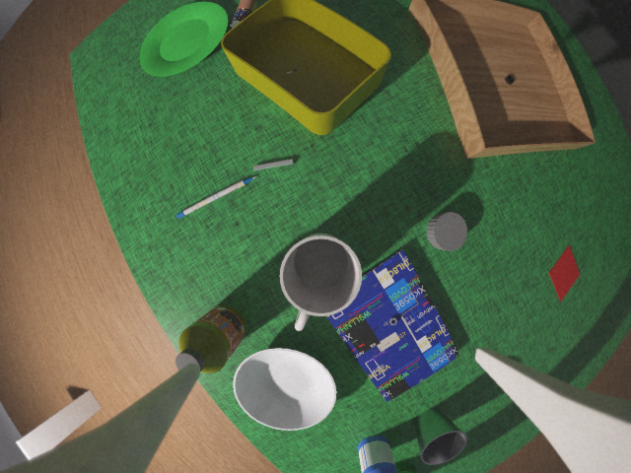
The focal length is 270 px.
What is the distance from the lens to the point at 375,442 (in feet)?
1.175

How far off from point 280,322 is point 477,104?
0.463m

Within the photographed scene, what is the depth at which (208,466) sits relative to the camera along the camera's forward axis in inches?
43.94

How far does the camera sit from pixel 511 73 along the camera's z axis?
0.348m

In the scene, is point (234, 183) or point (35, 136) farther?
point (35, 136)

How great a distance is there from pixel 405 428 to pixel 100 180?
2.288ft

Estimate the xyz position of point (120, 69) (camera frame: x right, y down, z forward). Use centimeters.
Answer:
(-38.3, -32.9, 36.6)

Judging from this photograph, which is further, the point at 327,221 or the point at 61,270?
the point at 61,270

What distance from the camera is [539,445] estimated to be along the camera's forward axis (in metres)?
1.074

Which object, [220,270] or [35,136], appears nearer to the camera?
[220,270]

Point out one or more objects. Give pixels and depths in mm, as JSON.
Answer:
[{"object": "bin", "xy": [315, 56], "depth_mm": 357}, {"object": "bottle", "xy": [211, 339], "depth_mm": 275}, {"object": "bowl", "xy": [284, 389], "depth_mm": 373}, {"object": "cap", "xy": [447, 231], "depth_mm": 337}, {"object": "mug", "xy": [319, 277], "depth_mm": 366}, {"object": "book", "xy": [402, 341], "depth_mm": 356}]

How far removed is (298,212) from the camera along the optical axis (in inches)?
14.49

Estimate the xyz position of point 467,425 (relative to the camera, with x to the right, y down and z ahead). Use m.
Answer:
(0.291, 0.361, 0.374)

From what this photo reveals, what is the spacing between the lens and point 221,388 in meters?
0.380

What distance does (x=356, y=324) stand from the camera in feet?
1.168

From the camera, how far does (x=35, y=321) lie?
111.9 centimetres

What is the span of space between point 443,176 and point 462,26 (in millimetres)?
319

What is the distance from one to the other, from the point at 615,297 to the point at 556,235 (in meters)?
0.333
